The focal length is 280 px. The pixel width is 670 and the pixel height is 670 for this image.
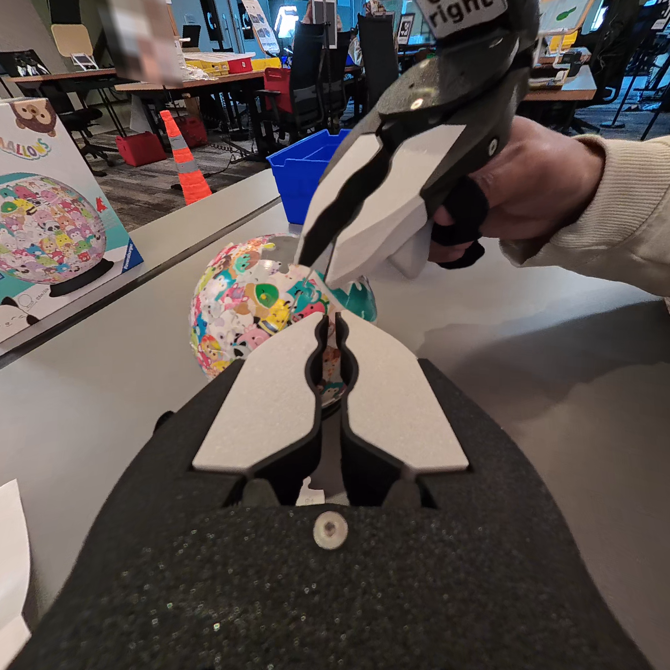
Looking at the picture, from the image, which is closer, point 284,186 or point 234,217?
point 284,186

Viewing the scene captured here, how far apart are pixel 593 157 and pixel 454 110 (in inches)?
4.60

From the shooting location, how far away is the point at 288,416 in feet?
0.245

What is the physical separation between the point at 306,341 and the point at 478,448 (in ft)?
0.206

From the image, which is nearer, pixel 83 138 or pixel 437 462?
pixel 437 462

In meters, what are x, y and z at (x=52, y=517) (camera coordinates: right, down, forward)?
(-0.188, 0.122, 0.187)

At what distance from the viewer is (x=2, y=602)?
0.511 ft

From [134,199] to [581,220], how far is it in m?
3.368

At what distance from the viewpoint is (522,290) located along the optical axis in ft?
1.070

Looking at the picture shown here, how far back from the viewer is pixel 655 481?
0.181 m

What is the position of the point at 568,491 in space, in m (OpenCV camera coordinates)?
(0.150, 0.101, 0.181)

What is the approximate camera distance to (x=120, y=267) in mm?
400

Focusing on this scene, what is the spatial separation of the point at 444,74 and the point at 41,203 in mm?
415

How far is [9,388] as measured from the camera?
268 millimetres

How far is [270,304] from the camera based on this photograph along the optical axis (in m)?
0.143

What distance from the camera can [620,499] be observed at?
0.176m

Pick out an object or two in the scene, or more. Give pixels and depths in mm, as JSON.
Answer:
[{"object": "ball", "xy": [253, 312], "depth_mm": 143}, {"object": "blue bin", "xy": [300, 170], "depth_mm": 409}, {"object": "orange cone", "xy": [185, 159], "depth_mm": 1595}]

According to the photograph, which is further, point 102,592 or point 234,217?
point 234,217
